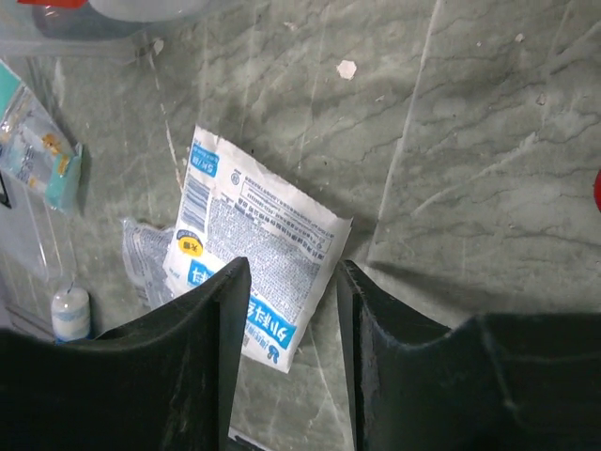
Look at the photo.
Operator: If a robot misplaced the white bottle at (69, 309) onto the white packet at (240, 210)'s location, which direction in the image fixes it, left or right?
Robot: Left.
Operator: After a quarter turn counterclockwise, is the white packet at (240, 210) above or below the white bottle at (69, 309)?
Robot: Above.
Operator: Which of the white bottle at (69, 309) or the white packet at (240, 210) would a wiper moving upward from the image's bottom border reach sooner?
Robot: The white bottle.
Operator: Scrolling through this picture from its upper end, which of the white packet at (240, 210) or the white bottle at (69, 309) do you come across first?
Robot: The white packet.
